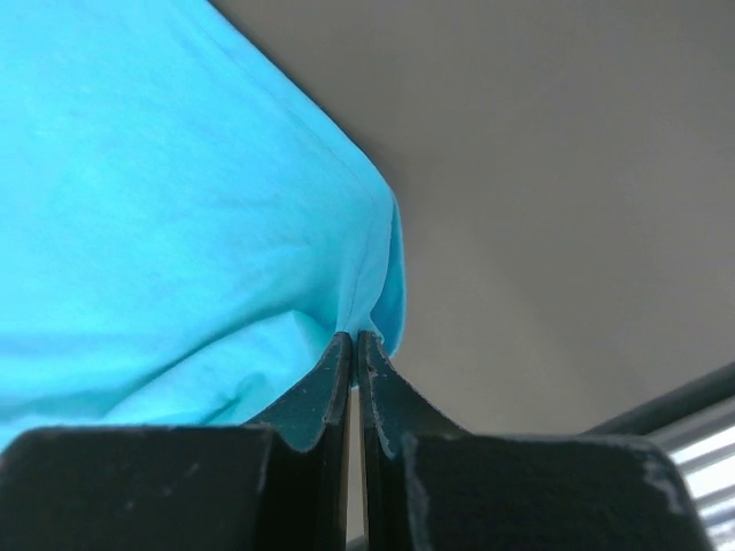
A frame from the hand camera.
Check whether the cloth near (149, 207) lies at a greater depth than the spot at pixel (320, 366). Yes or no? yes
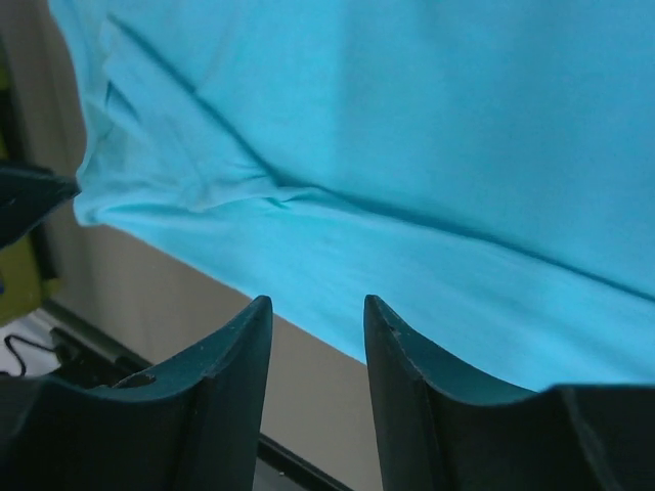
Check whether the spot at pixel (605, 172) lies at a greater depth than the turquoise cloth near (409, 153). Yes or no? no
